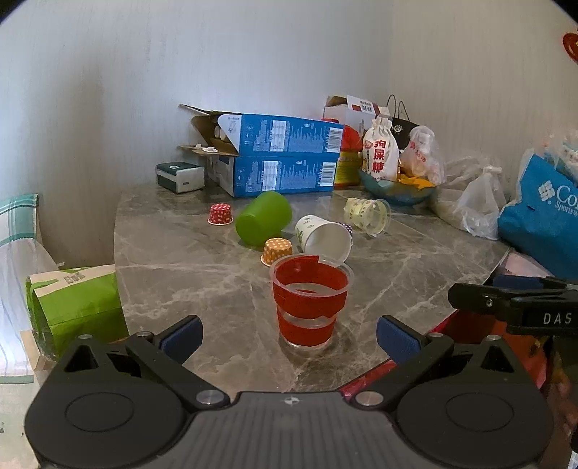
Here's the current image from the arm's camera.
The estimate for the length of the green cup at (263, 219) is 102 millimeters.
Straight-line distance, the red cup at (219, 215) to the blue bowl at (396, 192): 470 millimeters.
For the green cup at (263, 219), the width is 69 millimeters.
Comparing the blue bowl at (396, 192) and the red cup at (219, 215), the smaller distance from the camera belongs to the red cup.
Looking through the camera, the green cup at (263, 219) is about 415 millimeters away.
